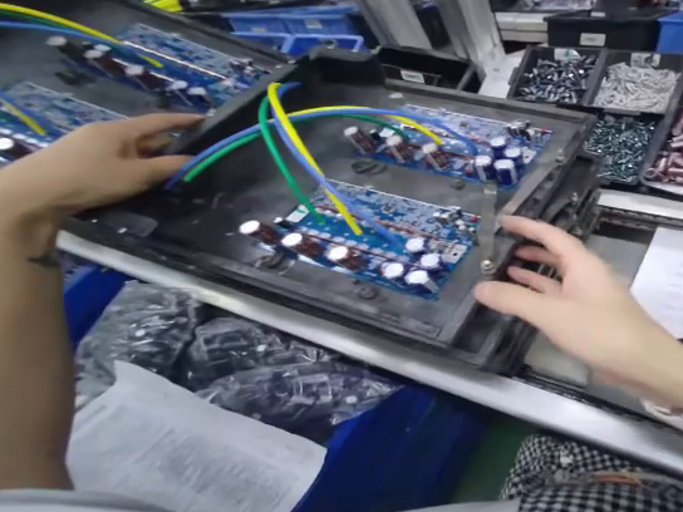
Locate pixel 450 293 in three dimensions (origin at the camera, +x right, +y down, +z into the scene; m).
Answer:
(0.071, 0.036, 0.275)

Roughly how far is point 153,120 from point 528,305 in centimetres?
34.8

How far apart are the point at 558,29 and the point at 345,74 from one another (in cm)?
39.2

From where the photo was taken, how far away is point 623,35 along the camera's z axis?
1.565 ft

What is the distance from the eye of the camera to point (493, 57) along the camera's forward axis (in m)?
0.625

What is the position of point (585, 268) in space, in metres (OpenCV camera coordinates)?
(0.122, 0.010, 0.182)

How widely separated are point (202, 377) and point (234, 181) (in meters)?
0.403

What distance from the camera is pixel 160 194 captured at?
42.7 centimetres

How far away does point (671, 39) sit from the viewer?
41.5cm

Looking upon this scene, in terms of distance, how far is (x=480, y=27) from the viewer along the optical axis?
0.587 m

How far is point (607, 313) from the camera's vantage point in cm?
15.3

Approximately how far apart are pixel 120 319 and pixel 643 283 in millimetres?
740

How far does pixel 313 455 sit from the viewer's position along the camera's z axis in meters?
0.556

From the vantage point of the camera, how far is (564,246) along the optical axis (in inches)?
7.87

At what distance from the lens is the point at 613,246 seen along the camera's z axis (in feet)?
1.559

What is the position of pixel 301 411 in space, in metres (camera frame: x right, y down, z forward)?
(-0.041, 0.265, 0.590)
